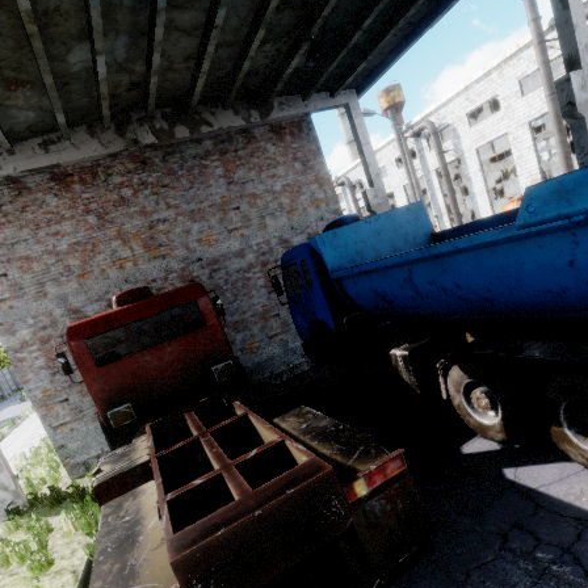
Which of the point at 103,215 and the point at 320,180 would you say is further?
the point at 320,180

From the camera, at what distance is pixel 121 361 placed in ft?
27.2

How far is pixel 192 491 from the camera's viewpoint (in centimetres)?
395

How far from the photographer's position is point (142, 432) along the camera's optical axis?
300 inches

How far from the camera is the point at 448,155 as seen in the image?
34518mm

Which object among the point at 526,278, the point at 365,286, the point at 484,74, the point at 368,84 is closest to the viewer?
the point at 526,278

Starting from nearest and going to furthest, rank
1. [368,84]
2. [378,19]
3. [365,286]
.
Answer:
[365,286]
[378,19]
[368,84]

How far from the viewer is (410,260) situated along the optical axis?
20.0ft

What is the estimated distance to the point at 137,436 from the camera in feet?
25.4

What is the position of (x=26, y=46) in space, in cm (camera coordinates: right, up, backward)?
(-455, 417, -803)

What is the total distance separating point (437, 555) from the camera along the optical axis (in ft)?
13.3

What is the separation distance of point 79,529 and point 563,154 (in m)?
29.4

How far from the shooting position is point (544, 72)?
81.8ft

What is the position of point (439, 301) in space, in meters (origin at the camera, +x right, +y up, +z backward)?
(2.20, -0.14, -6.27)

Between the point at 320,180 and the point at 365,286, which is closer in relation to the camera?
the point at 365,286

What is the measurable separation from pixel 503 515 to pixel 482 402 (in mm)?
1724

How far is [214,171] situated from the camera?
13251 mm

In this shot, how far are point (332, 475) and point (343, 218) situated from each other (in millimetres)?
7317

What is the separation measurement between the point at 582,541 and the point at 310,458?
2714mm

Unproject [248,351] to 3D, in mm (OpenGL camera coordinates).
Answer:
(-1396, -1861, -13165)

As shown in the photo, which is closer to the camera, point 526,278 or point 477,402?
point 526,278

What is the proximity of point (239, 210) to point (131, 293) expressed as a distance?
544cm

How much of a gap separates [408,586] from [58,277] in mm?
11110
